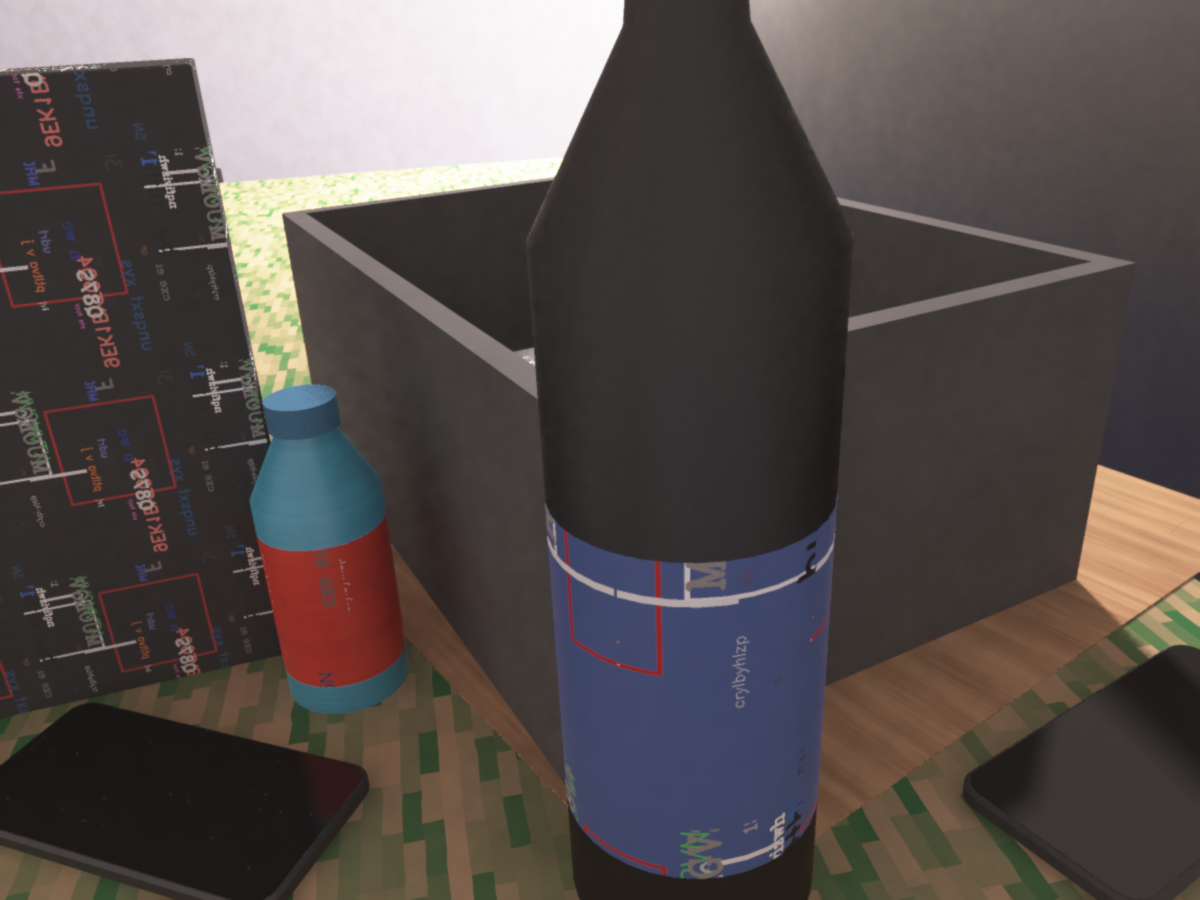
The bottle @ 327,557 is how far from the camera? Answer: 42.0 cm.
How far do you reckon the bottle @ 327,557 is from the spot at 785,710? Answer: 21.4 cm.
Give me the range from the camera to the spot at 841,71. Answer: 140.7 cm.
